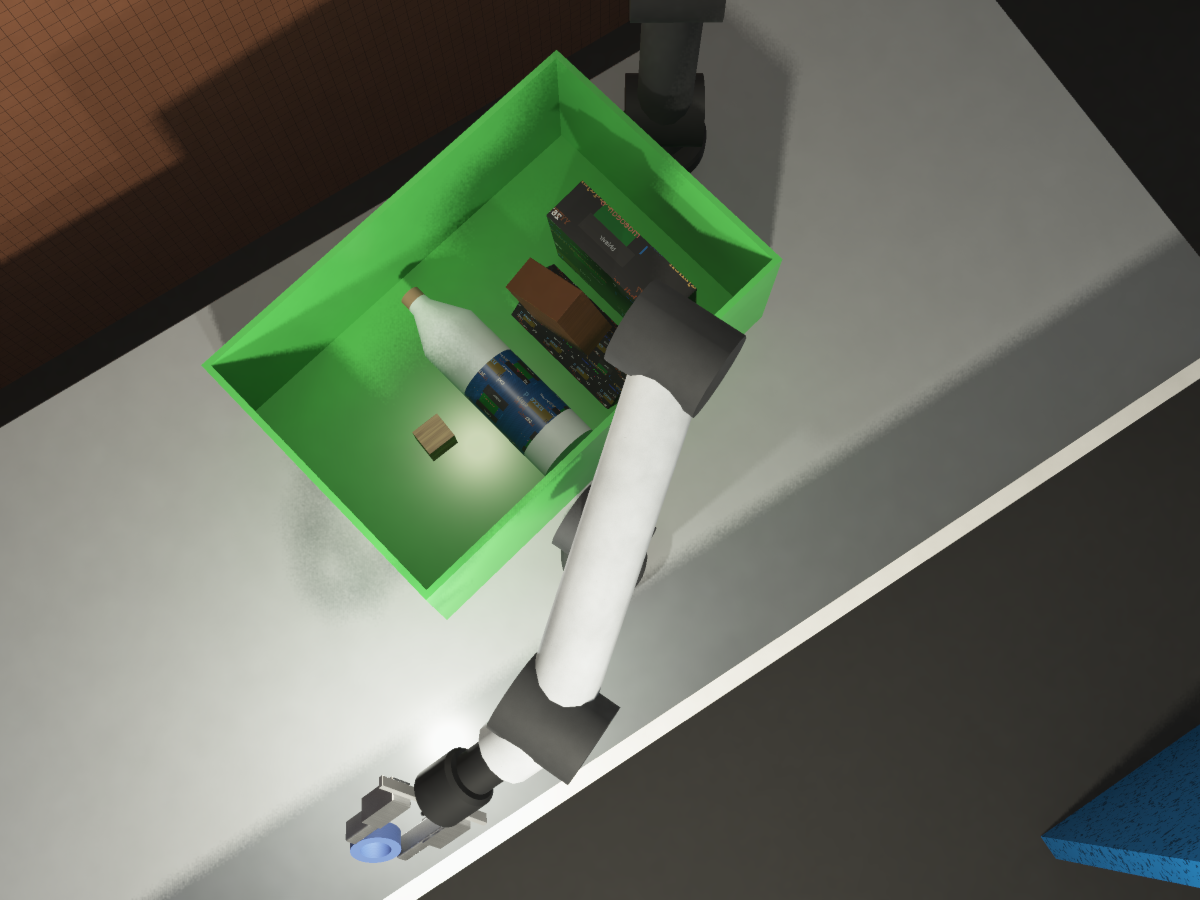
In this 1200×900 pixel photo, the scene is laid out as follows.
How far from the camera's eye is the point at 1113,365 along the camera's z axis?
1.87 metres

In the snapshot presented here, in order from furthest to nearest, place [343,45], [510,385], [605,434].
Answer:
[343,45] > [510,385] > [605,434]

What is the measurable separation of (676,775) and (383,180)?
1246mm

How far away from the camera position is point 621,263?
67.84 inches

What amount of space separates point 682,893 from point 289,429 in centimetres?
107.6

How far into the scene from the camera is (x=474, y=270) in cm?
189.8

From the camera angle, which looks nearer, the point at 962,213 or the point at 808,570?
the point at 808,570

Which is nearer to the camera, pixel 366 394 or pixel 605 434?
pixel 605 434

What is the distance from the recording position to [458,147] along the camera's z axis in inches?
67.36

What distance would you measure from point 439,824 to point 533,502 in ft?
1.42

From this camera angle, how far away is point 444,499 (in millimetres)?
1824

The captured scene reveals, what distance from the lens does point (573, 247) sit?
1765 mm

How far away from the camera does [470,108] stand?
103.48 inches

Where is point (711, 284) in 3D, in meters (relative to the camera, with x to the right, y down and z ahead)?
(0.156, -0.231, 1.893)

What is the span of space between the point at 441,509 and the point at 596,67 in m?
1.21

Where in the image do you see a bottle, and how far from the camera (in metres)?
(496, 381), 1.770 metres

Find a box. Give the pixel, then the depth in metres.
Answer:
[559, 306], 1.672 metres

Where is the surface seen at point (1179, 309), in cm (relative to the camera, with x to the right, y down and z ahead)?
(80.7, -19.6, 188.7)

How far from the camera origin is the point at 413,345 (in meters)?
1.87
